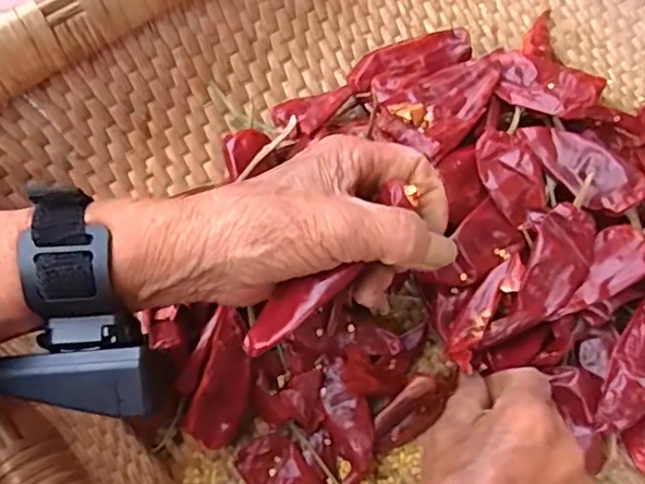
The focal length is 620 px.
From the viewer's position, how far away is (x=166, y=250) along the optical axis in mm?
251

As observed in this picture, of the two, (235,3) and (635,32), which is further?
(635,32)

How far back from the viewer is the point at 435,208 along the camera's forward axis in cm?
28.8

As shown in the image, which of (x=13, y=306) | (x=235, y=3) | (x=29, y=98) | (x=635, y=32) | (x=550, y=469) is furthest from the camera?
(x=635, y=32)

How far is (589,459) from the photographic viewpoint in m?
0.378

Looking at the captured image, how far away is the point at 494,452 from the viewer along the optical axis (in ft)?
0.971

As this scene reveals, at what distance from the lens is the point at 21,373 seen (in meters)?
0.266

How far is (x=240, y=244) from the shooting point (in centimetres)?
24.9

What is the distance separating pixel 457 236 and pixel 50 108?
25.4 cm

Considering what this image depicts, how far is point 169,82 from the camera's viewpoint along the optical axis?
1.320ft

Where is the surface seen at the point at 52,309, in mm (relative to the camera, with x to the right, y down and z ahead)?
(-112, 28, 256)

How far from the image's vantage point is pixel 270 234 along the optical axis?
248mm

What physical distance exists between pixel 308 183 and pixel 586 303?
19.7 cm

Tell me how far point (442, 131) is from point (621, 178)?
0.107 meters

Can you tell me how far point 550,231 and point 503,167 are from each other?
0.047 metres

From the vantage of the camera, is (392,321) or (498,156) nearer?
(498,156)

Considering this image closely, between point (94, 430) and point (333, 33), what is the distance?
30.5 cm

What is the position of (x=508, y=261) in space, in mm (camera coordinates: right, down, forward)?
(110, 11, 369)

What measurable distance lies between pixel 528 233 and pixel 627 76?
0.167m

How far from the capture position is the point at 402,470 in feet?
1.279

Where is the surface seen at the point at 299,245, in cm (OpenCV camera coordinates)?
(-0.9, 0.2, 24.9)

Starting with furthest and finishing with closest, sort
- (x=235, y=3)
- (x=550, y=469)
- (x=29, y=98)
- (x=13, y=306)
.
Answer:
(x=235, y=3), (x=29, y=98), (x=550, y=469), (x=13, y=306)

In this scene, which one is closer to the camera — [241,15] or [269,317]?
[269,317]
